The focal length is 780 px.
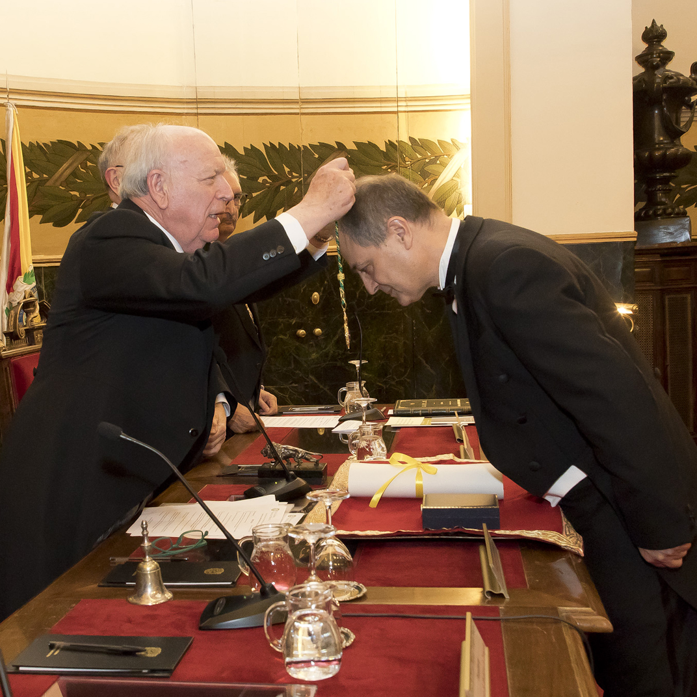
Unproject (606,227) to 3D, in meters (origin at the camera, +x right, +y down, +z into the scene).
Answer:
(1.52, -0.71, 4.57)

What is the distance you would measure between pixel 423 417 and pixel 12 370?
151 cm

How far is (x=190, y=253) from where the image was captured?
2.01 m

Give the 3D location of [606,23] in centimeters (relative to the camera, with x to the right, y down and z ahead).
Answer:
(148, -186, 446)

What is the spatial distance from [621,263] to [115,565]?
12.6 ft

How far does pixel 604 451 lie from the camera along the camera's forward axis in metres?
1.50

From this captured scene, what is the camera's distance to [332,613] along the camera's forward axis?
3.38ft

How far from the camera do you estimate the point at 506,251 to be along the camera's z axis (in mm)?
1534

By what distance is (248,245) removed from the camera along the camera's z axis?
1.73 meters

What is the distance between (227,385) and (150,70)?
11.6ft

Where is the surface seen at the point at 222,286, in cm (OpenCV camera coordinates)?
(-28, -14, 171)

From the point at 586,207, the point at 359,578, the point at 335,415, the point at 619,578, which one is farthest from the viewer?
the point at 586,207

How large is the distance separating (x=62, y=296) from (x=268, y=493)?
71 centimetres

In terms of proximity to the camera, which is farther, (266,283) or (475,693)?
(266,283)

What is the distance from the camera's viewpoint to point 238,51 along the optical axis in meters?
5.25

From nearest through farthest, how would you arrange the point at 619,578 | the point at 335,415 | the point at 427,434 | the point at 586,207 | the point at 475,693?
the point at 475,693 → the point at 619,578 → the point at 427,434 → the point at 335,415 → the point at 586,207

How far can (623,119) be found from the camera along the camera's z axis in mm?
4495

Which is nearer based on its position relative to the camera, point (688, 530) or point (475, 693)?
point (475, 693)

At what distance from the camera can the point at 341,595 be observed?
125 centimetres

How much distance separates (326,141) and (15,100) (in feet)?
6.61

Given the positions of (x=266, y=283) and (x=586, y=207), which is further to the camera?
(x=586, y=207)

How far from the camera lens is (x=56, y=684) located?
102 cm

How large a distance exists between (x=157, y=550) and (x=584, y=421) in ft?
2.87
